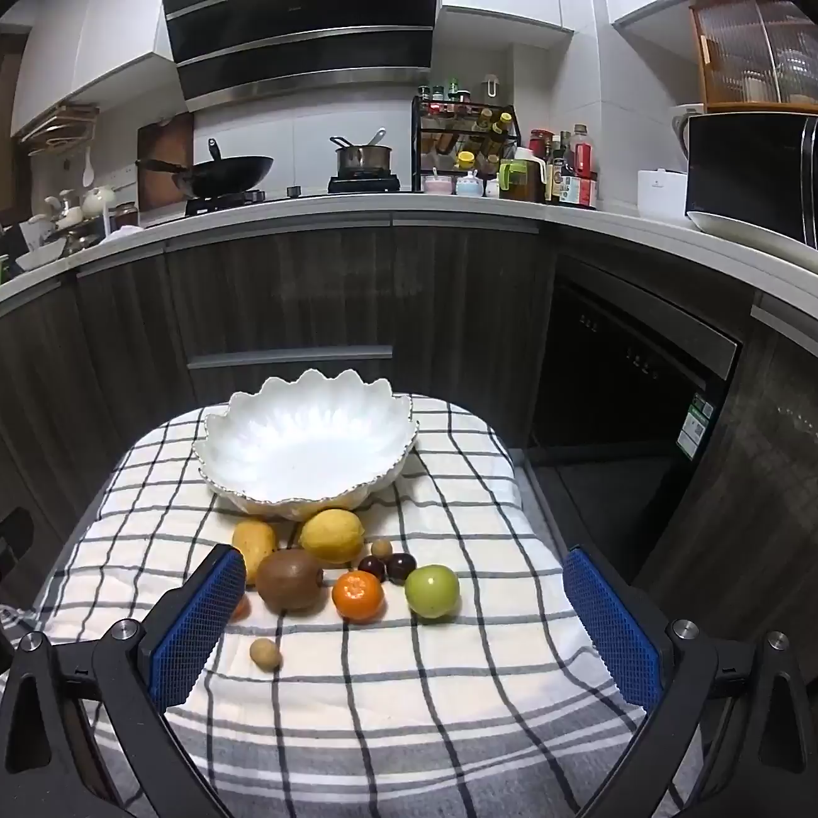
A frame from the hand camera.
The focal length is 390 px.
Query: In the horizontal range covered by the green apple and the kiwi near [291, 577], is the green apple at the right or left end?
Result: Right.
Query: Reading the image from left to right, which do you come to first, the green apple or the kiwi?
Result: The kiwi.
